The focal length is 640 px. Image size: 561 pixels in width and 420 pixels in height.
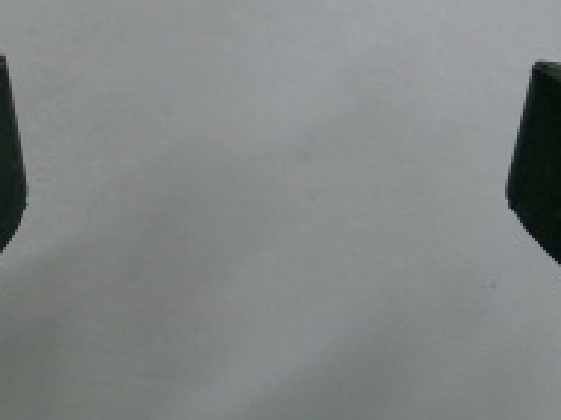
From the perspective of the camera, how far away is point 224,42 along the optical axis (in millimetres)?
144

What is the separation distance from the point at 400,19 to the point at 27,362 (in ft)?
0.37

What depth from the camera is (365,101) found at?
146mm

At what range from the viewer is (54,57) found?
13.5 centimetres

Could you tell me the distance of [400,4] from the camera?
0.16 meters

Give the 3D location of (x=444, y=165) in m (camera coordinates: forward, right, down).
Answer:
(0.145, 0.036, -0.010)

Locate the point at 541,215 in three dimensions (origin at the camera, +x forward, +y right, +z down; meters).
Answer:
(0.103, 0.040, 0.001)

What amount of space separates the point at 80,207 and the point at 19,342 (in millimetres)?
28

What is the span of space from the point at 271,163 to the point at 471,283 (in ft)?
0.16

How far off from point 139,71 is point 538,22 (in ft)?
0.33

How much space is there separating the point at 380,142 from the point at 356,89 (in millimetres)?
14

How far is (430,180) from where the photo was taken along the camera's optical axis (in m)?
0.14

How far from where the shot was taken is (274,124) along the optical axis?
0.14 metres

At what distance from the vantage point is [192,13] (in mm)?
144

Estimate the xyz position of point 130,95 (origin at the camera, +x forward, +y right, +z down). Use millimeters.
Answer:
(136, -33, -25)

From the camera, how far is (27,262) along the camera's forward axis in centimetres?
12.2

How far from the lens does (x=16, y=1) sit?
13.7 centimetres
